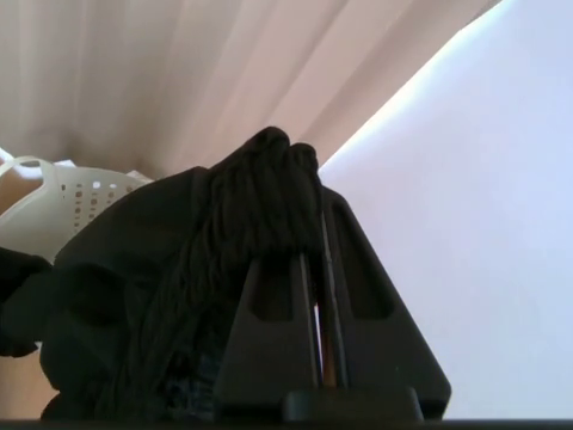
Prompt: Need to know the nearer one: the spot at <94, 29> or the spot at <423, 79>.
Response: The spot at <94, 29>

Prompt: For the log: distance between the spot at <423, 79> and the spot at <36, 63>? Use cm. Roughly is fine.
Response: 77 cm

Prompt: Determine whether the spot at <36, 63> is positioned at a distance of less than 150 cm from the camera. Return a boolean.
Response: True

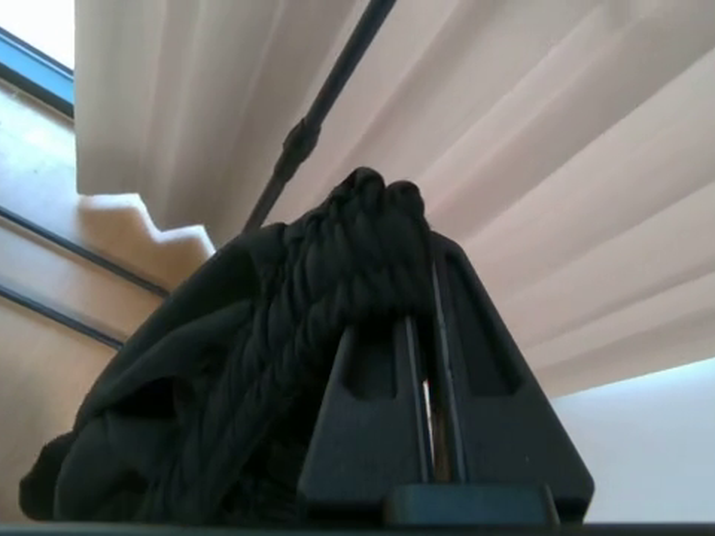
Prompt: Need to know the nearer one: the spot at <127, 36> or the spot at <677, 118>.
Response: The spot at <677, 118>

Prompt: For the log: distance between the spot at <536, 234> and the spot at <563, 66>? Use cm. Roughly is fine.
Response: 31 cm

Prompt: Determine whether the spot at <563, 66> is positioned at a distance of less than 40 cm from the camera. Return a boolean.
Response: False

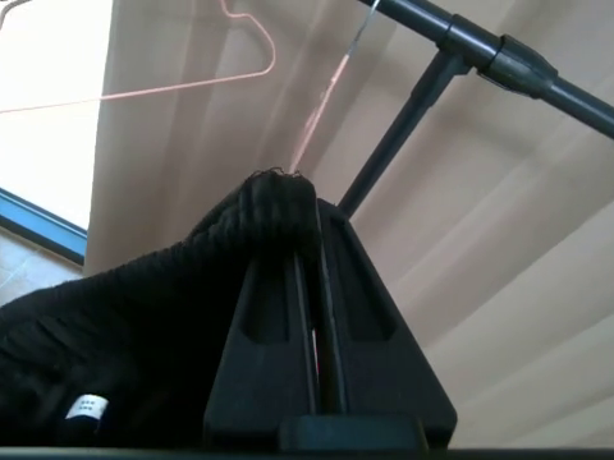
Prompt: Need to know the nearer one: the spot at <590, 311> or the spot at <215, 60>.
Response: The spot at <215, 60>

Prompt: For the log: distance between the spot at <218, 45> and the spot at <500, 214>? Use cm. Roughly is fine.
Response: 47 cm

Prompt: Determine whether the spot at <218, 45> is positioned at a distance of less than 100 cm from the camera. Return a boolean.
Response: True

